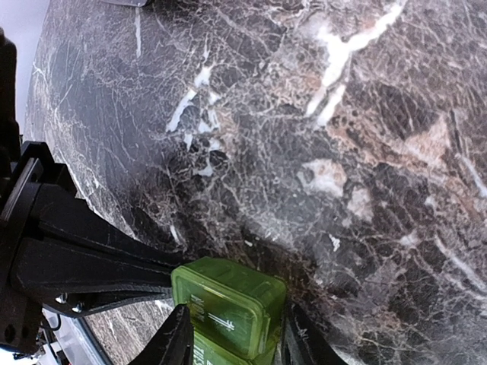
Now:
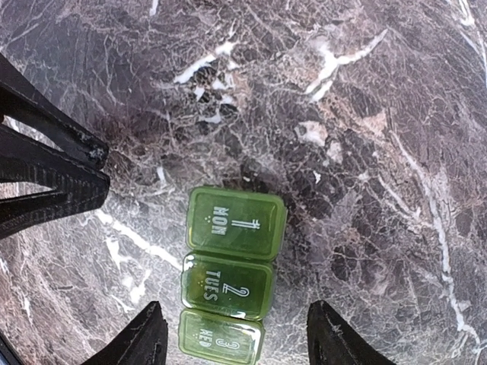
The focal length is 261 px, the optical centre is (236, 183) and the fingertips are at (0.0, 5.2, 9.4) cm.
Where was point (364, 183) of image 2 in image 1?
[411, 250]
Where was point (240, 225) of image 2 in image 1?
[216, 320]
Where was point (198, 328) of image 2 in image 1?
out of view
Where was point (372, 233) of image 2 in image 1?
[420, 319]
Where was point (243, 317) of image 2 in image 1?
out of view
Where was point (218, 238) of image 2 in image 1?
[198, 322]
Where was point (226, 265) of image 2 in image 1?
[207, 347]
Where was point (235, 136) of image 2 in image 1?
[229, 191]
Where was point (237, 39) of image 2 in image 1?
[212, 59]
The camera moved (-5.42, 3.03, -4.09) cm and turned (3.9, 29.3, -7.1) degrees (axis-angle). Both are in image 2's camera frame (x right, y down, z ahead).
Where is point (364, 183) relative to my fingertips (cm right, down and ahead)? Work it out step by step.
Match in image 1: (411, 250)
Lens distortion: significant, but it mostly cancels in the depth
With the camera's turn undone = (411, 250) rotated by (-3.9, -29.3, 7.1) degrees = (250, 268)
Shift in x = 250 - 364 = -114 px
Pixels from centre = 250 - 236 = 14 px
Depth = (focal length · move right - pixels from centre · move ahead) / shift = (261 · (-5.42) - 14 · (-4.09)) / (-114) = (-1414.62 - (-57.26)) / (-114) = -1357.36 / (-114) = 11.9 cm
Right of the camera ≈ 6.4 cm
Down from the camera ≈ 0.0 cm
From the fingertips = (right, down, depth) - fingertips = (6.4, 0.0, 11.9) - (0.0, 5.2, 9.4) = (6.4, -5.2, 2.5) cm
Would the fingertips close on that exact spot? no
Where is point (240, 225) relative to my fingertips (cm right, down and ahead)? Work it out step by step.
Match in image 1: (216, 320)
Lens distortion: significant, but it mostly cancels in the depth
With the camera's turn undone = (216, 320) rotated by (-3.9, -29.3, 7.1) degrees = (32, 364)
Shift in x = 32 - 240 = -208 px
Pixels from centre = 32 - 236 = -204 px
Depth = (focal length · move right - pixels from centre · move ahead) / shift = (261 · (-5.42) - (-204) · (-4.09)) / (-208) = (-1414.62 - 834.36) / (-208) = -2248.98 / (-208) = 10.8 cm
Right of the camera = (x - centre x) · depth / focal length = (240 - 236) · 10.8 / 261 = 0.2 cm
Down from the camera = (y - centre y) · depth / focal length = (225 - 183) · 10.8 / 261 = 1.7 cm
From the fingertips = (right, down, depth) - fingertips = (0.2, 1.7, 10.8) - (0.0, 5.2, 9.4) = (0.2, -3.5, 1.4) cm
Would the fingertips close on that exact spot? no
